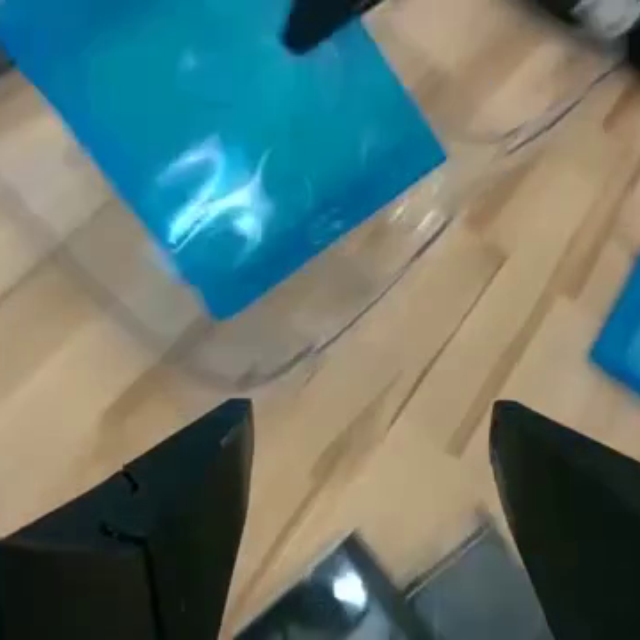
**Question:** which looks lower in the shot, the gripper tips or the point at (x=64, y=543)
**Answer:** The point at (x=64, y=543) is lower in the shot.

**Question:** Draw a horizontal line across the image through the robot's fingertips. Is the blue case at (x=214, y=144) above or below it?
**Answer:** The blue case at (x=214, y=144) appears above the robot's fingertips in the image.

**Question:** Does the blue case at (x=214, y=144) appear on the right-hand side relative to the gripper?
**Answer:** No

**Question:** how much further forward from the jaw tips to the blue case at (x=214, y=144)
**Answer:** Close to 18.4 cm.

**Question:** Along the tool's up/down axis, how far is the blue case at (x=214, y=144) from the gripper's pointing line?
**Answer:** Roughly 4.3 cm up.

